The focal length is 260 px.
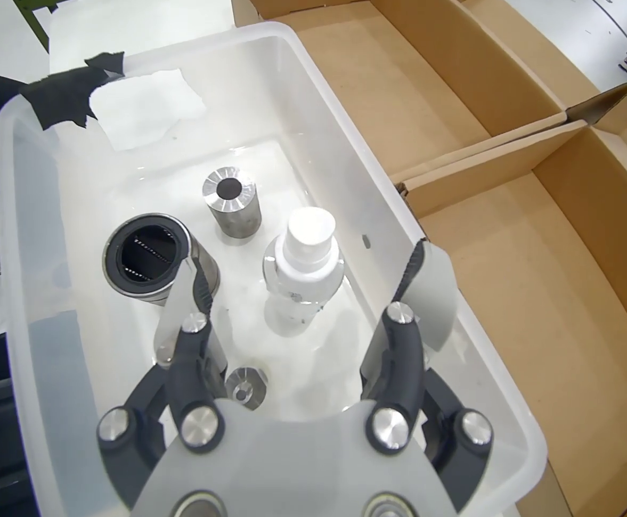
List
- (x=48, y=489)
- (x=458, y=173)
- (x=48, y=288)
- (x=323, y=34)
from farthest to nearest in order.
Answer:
(x=323, y=34) > (x=458, y=173) > (x=48, y=288) > (x=48, y=489)

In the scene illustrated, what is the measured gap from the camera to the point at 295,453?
54mm

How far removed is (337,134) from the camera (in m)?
0.15

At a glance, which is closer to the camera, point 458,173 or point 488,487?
point 488,487

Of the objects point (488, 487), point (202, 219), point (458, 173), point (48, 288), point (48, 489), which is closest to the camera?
point (48, 489)

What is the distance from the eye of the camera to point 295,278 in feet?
0.35

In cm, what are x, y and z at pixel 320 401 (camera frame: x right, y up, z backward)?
(0.4, -10.7, -19.0)

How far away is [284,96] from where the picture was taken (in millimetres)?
208

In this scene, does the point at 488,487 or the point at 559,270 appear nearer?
the point at 488,487

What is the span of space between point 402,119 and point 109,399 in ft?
1.20

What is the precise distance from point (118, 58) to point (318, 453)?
226 millimetres

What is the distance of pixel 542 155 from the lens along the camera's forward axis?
231mm

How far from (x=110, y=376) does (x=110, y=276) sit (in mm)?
93

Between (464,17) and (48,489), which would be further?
(464,17)

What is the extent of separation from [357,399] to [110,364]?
0.18 metres

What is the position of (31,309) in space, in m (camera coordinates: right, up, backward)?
(-0.131, -0.024, -0.107)

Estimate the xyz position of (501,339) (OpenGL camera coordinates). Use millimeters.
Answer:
(156, -68, -211)

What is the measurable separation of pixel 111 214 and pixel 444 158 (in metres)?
0.28

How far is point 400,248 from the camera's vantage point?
0.14m

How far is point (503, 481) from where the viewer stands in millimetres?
102

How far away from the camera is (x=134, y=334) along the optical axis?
188mm

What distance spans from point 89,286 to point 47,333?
0.09 metres

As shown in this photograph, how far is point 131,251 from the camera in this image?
0.491ft
